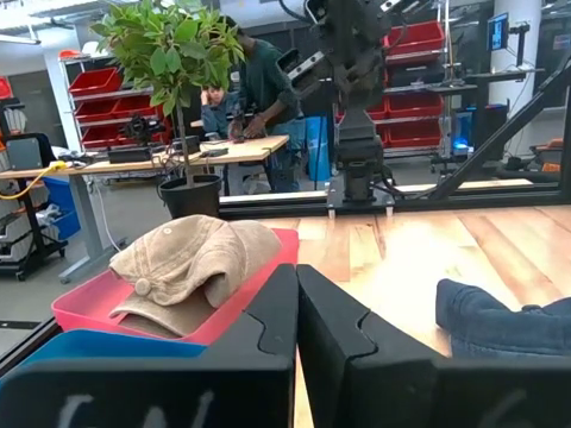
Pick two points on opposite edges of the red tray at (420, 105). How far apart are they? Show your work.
Actual size ≈ 51.2 cm
Edge pixels: (387, 106), (442, 103)
Size in pixels = √((442 − 387)² + (106 − 103)²) = 55 px
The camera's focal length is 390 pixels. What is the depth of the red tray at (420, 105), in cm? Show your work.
Distance from the camera = focal length × actual size / size in pixels = 390 × 51.2 / 55 = 363.1 cm
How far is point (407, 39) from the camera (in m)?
3.59
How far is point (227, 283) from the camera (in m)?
0.36
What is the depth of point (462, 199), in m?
0.71
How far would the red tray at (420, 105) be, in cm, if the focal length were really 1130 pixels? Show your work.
Distance from the camera = focal length × actual size / size in pixels = 1130 × 51.2 / 55 = 1051.9 cm
